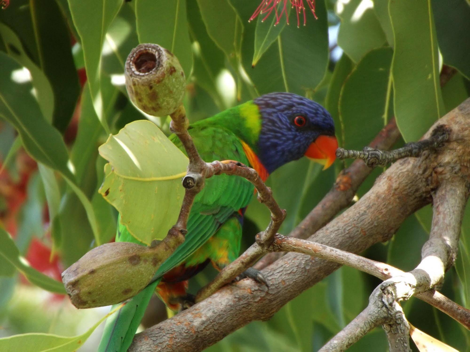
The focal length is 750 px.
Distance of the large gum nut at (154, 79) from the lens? 35.1 cm.
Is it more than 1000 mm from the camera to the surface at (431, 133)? No.
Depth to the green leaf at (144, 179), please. 39.3 cm.
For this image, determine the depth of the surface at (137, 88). 35.2 cm.
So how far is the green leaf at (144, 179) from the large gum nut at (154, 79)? 6.4 cm.
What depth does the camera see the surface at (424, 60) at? 52.8 cm.
